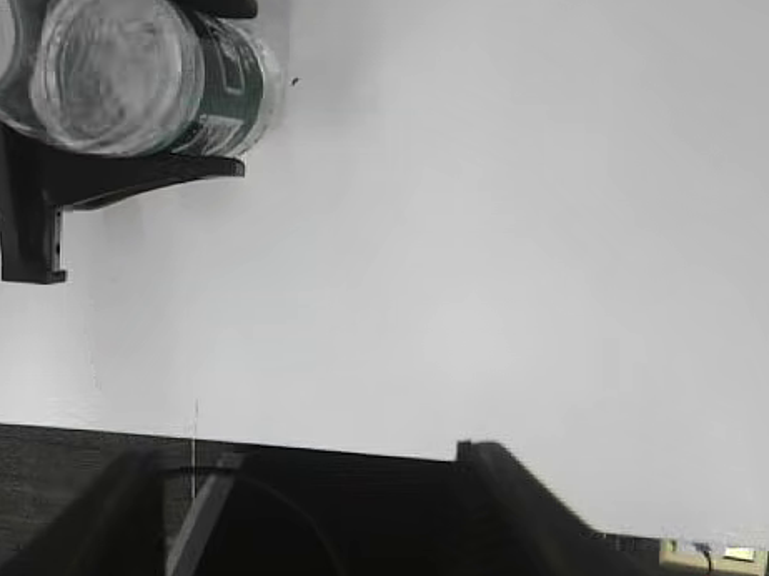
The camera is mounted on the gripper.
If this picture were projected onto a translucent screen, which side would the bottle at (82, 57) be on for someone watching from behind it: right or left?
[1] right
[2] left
1
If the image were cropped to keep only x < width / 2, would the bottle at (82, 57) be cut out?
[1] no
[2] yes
1
